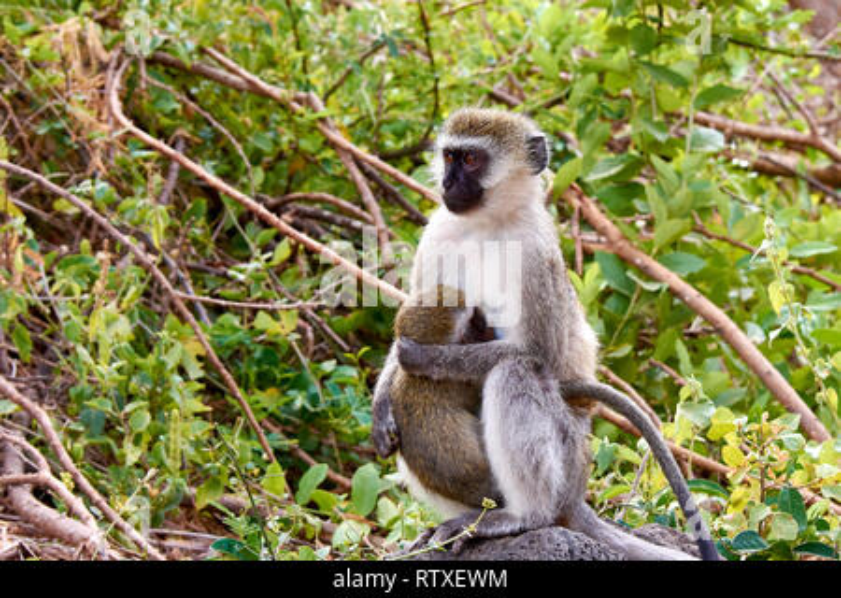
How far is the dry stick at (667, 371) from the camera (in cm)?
612.9
